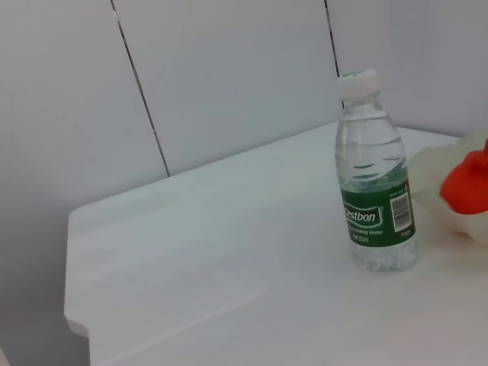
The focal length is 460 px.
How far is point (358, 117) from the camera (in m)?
0.385
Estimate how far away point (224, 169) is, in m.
0.863
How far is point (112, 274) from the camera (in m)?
0.554
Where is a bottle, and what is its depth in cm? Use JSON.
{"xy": [370, 149], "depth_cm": 38.3}
